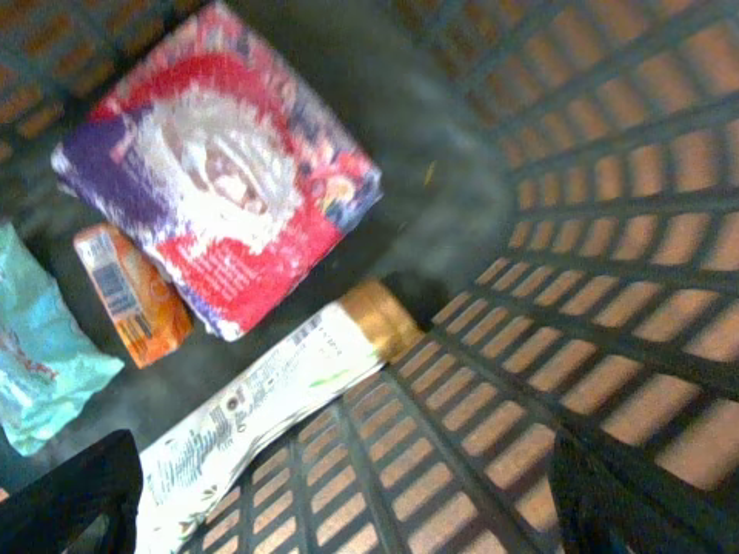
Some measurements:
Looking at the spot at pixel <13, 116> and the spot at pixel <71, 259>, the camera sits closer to the spot at pixel <13, 116>.
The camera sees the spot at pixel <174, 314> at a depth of 0.268 m.
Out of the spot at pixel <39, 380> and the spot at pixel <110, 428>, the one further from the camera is the spot at pixel <110, 428>.
